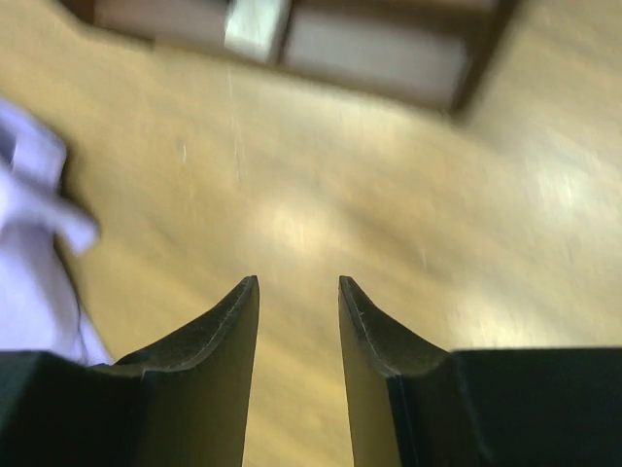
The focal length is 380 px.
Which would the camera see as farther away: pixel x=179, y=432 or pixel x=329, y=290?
Pixel x=329, y=290
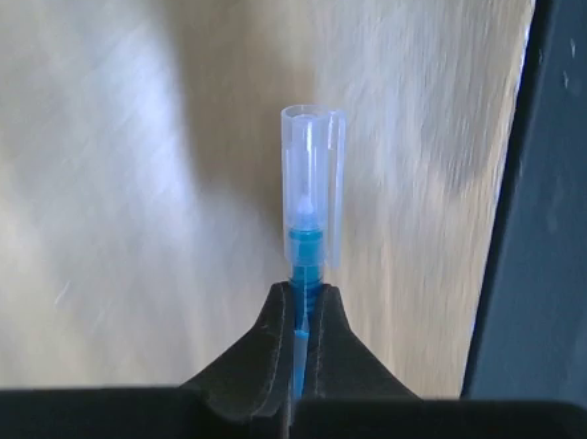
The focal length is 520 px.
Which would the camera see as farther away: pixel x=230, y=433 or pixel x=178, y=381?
Pixel x=178, y=381
